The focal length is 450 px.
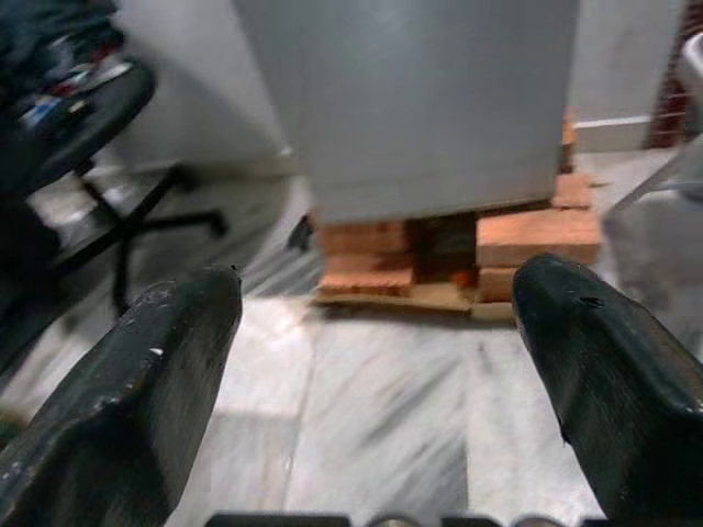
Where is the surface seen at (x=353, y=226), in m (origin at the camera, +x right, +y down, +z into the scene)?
(-0.002, -0.078, 0.969)

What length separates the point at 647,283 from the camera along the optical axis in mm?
883

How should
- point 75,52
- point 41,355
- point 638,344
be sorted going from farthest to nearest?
1. point 41,355
2. point 75,52
3. point 638,344

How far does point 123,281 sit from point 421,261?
2.564 feet

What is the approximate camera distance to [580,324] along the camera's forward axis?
0.073m

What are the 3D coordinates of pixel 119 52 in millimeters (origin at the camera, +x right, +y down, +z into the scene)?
(-543, -489, 1033)

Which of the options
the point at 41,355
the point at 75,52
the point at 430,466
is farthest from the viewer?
the point at 41,355

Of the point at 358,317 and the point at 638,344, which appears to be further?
the point at 358,317

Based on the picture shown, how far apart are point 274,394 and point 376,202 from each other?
0.441 m

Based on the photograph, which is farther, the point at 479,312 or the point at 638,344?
the point at 479,312

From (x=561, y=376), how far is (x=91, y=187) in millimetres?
1346

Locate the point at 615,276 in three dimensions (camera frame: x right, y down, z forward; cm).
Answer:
(53.2, 2.6, 90.6)

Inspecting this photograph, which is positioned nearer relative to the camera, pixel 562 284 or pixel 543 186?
pixel 562 284

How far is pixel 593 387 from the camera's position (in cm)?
7.0

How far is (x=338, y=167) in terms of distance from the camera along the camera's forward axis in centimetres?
82.4

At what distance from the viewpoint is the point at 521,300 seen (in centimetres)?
9.8

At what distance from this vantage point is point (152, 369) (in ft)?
0.204

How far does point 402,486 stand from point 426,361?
0.763 feet

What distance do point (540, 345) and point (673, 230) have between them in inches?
42.29

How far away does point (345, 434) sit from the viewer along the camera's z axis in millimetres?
830

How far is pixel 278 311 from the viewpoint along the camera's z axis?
3.486 feet

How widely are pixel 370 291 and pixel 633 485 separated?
903 millimetres

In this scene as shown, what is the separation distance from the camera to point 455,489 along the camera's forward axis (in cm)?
73.1
